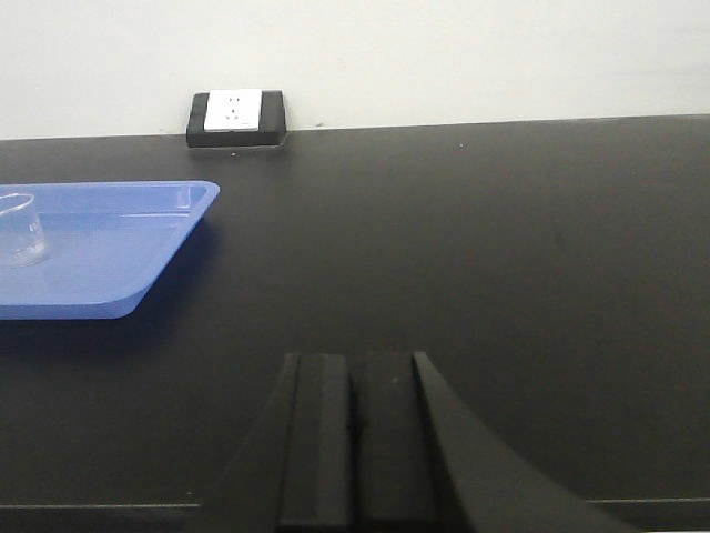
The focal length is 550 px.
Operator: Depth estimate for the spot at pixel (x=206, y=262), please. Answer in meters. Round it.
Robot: 0.52 meters
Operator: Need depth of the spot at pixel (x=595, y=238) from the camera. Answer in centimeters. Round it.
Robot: 52 centimeters
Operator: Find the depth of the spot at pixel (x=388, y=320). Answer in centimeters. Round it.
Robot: 42 centimeters
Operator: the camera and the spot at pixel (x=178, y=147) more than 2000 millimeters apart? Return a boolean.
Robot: false
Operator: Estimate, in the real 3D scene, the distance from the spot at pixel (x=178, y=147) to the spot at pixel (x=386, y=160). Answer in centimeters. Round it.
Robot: 34 centimeters
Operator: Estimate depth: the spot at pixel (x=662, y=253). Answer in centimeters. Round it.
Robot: 49 centimeters
